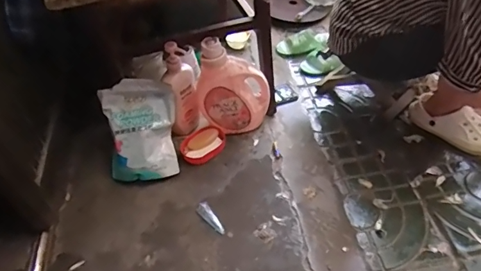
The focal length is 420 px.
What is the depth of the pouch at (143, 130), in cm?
98.5
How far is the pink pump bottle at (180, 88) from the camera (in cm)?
101.6
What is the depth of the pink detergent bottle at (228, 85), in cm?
102.3
